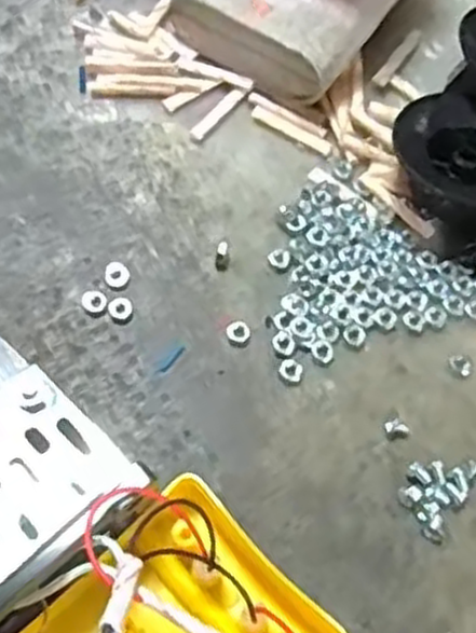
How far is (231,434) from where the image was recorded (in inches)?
9.79

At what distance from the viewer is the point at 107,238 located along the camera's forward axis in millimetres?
269

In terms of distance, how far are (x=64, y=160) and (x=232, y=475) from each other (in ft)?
0.399

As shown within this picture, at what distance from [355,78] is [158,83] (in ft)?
0.238

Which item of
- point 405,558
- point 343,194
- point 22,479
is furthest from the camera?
point 343,194

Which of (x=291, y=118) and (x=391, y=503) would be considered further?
(x=291, y=118)

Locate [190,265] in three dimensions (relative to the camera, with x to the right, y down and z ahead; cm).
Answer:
(-1.6, -1.7, 26.9)

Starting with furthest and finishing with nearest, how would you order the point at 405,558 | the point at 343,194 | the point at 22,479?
the point at 343,194
the point at 405,558
the point at 22,479

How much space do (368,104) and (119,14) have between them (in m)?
0.099

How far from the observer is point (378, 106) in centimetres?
30.2

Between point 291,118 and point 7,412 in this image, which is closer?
point 7,412

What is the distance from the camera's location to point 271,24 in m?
0.276

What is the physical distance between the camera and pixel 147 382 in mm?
252

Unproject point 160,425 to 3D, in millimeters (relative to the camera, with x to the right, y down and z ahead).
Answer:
(-24, 33, 248)

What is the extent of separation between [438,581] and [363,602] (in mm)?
23

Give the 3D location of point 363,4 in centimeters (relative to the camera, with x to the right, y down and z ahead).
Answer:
(4.2, -10.7, 28.6)

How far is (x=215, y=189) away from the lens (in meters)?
0.282

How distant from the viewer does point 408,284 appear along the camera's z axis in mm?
274

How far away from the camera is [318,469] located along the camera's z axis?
0.815 feet

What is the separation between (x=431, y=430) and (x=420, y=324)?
0.113 feet

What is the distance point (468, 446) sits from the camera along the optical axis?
0.258 meters

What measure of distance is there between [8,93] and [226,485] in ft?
0.516
